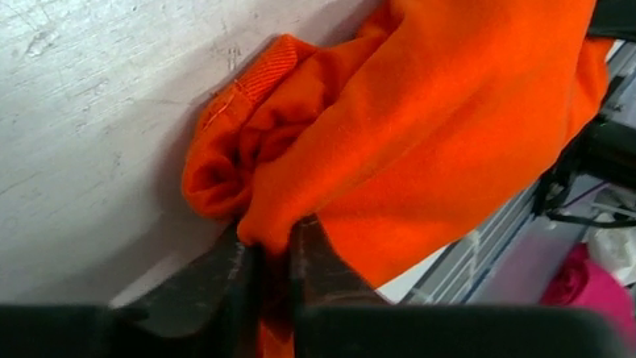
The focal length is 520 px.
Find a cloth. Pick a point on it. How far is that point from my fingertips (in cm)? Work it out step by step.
Where the fingertips would meet: pixel (279, 221), depth ≈ 14.9 cm
Cloth: pixel (397, 132), depth ≈ 13.5 cm
Forward = object depth - fingertip depth = 13.5 - 14.9 = -1.4 cm
Right of the fingertips ≈ 3.1 cm
Down from the fingertips ≈ -2.5 cm
Total distance = √(forward² + right² + down²) = √((-1.4)² + 3.1² + (-2.5)²) = 4.2 cm
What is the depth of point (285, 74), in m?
0.143
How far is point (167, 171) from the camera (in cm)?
13.4
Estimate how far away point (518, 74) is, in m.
0.165
